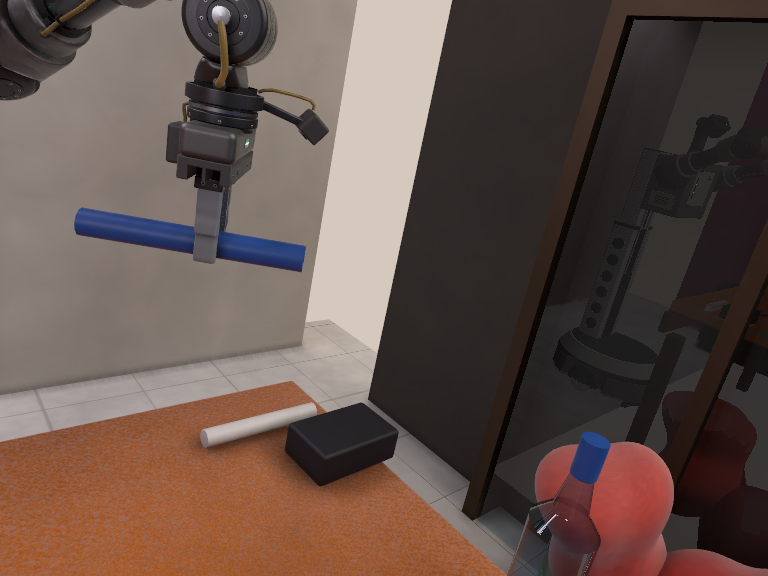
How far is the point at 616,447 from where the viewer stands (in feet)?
3.91

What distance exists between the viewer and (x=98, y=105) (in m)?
1.82

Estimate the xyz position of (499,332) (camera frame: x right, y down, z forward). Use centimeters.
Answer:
(39.5, 15.2, 186.4)

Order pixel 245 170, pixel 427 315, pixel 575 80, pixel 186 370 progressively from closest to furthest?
pixel 245 170 < pixel 575 80 < pixel 427 315 < pixel 186 370

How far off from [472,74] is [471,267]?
2.181 ft

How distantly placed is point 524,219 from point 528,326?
0.37 metres

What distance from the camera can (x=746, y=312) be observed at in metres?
1.19

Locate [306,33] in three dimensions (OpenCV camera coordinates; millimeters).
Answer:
(-313, -1028, 2200)

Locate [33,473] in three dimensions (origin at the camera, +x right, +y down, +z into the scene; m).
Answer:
(-0.419, 0.222, 0.651)

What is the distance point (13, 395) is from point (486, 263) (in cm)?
175.7

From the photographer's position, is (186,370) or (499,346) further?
(186,370)

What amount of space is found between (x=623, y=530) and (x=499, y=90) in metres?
1.35

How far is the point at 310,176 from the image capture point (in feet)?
8.07

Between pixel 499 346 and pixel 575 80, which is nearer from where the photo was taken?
pixel 575 80

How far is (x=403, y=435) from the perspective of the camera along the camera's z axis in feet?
7.25

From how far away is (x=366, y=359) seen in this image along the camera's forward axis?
2.80 meters

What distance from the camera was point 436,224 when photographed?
2.05 metres

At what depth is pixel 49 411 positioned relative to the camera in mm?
1919

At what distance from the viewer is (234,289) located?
2.42m

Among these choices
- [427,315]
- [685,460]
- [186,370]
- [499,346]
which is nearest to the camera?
[685,460]

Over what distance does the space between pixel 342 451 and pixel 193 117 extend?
458 millimetres

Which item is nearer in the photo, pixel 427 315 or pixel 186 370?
pixel 427 315

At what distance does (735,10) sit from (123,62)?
175.8 cm
